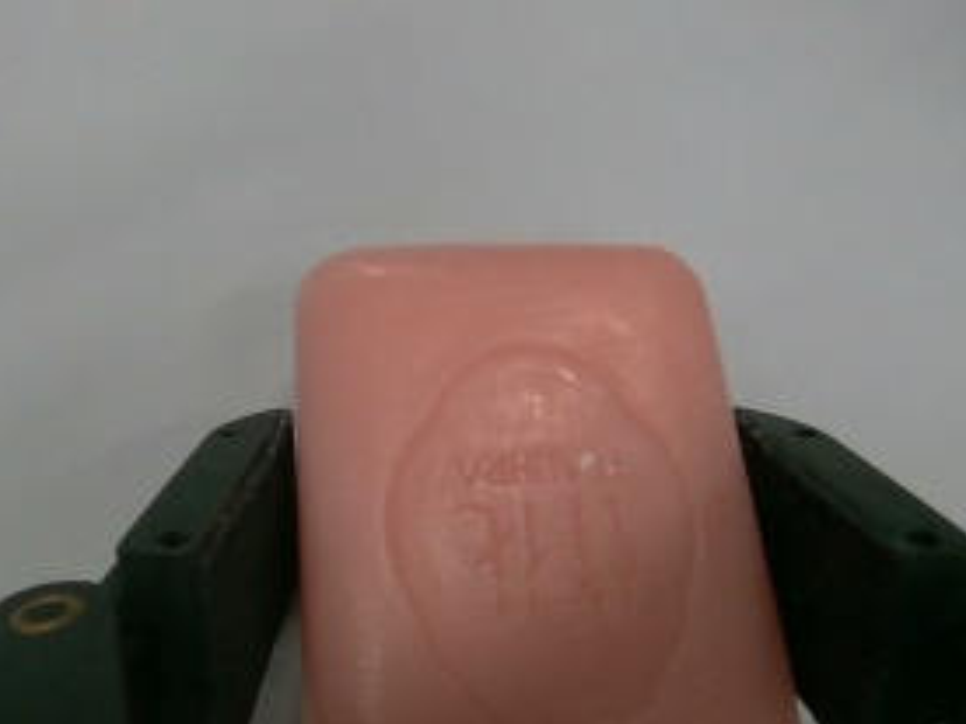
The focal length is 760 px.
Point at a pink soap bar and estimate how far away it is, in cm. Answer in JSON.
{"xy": [547, 690], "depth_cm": 6.9}
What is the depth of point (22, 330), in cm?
11.5
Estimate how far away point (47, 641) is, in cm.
6.1
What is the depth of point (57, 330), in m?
0.116
